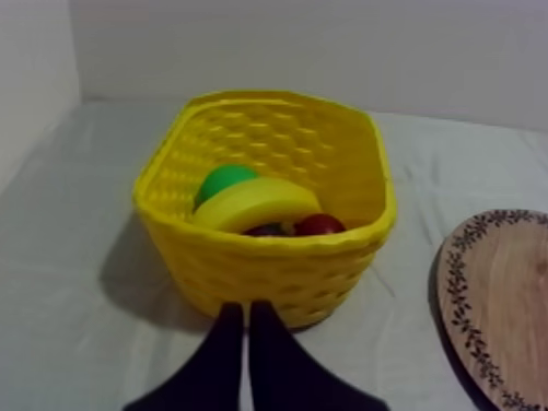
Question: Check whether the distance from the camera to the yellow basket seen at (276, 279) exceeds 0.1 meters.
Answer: yes

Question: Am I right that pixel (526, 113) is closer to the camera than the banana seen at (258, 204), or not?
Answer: no

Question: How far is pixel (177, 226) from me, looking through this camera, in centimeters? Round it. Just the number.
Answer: 25

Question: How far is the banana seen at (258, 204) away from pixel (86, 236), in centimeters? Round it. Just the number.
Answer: 18

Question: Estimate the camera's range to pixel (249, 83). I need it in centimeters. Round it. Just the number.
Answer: 64

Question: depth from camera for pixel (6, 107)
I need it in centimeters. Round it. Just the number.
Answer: 44

